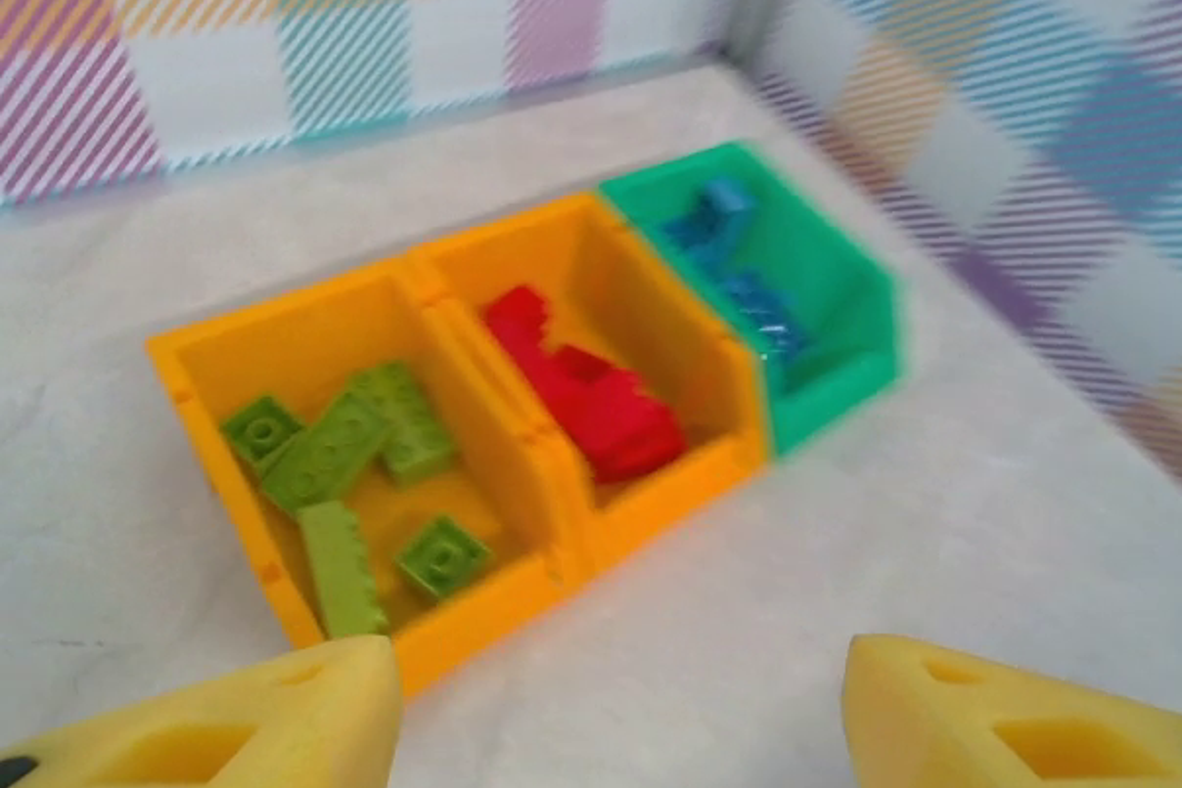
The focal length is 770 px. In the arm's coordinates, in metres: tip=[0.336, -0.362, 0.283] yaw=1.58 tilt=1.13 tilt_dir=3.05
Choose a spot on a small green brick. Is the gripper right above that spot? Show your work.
Small green brick: pixel (445, 558)
Where the gripper would land: below the picture
Offset right in the picture ≈ -0.026 m
Offset up in the picture ≈ 0.127 m
Picture right, in the arm's axes = (cos(yaw), sin(yaw)) = (cos(1.58), sin(1.58)) = (-0.009, 1.000)
Picture up, in the arm's axes = (-sin(yaw), cos(yaw)) = (-1.000, -0.009)
Move = offset right · picture right + offset up · picture up = -0.026 · (-0.009, 1.000) + 0.127 · (-1.000, -0.009) = (-0.127, -0.027) m
Goal = tip + move = (0.336, -0.362) + (-0.127, -0.027) = (0.209, -0.389) m
Length of the move = √((-0.127)² + (-0.027)²) = 0.130 m
Lined up (within 0.02 m)? 0.130 ≥ 0.02, so no
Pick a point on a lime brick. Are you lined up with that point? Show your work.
Lime brick: pixel (327, 456)
Where the gripper would land: below the picture
Offset right in the picture ≈ -0.086 m
Offset up in the picture ≈ 0.170 m
Picture right, in the arm's axes = (cos(yaw), sin(yaw)) = (cos(1.58), sin(1.58)) = (-0.009, 1.000)
Picture up, in the arm's axes = (-sin(yaw), cos(yaw)) = (-1.000, -0.009)
Move = offset right · picture right + offset up · picture up = -0.086 · (-0.009, 1.000) + 0.170 · (-1.000, -0.009) = (-0.169, -0.088) m
Goal = tip + move = (0.336, -0.362) + (-0.169, -0.088) = (0.167, -0.450) m
Length of the move = √((-0.169)² + (-0.088)²) = 0.191 m
Lined up (within 0.02 m)? 0.191 ≥ 0.02, so no
